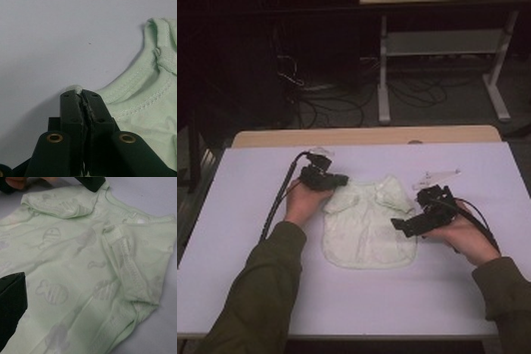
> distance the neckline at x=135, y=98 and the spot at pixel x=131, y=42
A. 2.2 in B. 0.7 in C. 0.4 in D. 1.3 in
A.
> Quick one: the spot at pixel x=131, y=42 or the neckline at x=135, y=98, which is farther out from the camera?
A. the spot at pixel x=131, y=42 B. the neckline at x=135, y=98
A.
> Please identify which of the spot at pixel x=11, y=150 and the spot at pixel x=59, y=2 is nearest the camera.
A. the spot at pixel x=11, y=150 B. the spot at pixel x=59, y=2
A.
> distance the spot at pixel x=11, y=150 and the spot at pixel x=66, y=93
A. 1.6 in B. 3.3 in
A.
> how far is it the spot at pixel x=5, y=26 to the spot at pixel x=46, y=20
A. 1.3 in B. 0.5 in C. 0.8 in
A.
